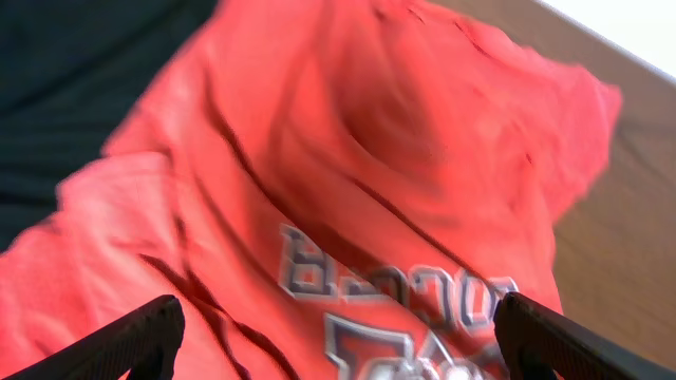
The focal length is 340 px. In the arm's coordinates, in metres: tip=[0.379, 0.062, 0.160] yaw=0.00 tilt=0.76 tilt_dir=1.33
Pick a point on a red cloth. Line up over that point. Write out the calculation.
Red cloth: pixel (351, 130)
Spot straight below the gripper: (293, 296)
Error right in the picture ≈ 0.042 m
Error up in the picture ≈ 0.129 m
Picture right, in the arm's axes = (cos(yaw), sin(yaw)) = (cos(0.00), sin(0.00)) = (1.000, 0.000)
Picture up, in the arm's axes = (-sin(yaw), cos(yaw)) = (0.000, 1.000)
Move = error right × picture right + error up × picture up = 0.042 × (1.000, 0.000) + 0.129 × (0.000, 1.000) = (0.042, 0.129) m
Target = tip + move = (0.379, 0.062) + (0.042, 0.129) = (0.421, 0.191) m
Distance to move = √(0.042² + 0.129²) = 0.136 m
Lined up before moving (within 0.02 m)? 0.136 ≥ 0.02, so no
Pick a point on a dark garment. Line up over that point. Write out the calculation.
Dark garment: pixel (86, 49)
Spot straight below the gripper: (293, 296)
Error right in the picture ≈ -0.163 m
Error up in the picture ≈ 0.179 m
Picture right, in the arm's axes = (cos(yaw), sin(yaw)) = (cos(0.00), sin(0.00)) = (1.000, 0.000)
Picture up, in the arm's axes = (-sin(yaw), cos(yaw)) = (0.000, 1.000)
Move = error right × picture right + error up × picture up = -0.163 × (1.000, 0.000) + 0.179 × (0.000, 1.000) = (-0.163, 0.179) m
Target = tip + move = (0.379, 0.062) + (-0.163, 0.179) = (0.216, 0.241) m
Distance to move = √((-0.163)² + 0.179²) = 0.242 m
Lined up before moving (within 0.02 m)? 0.242 ≥ 0.02, so no
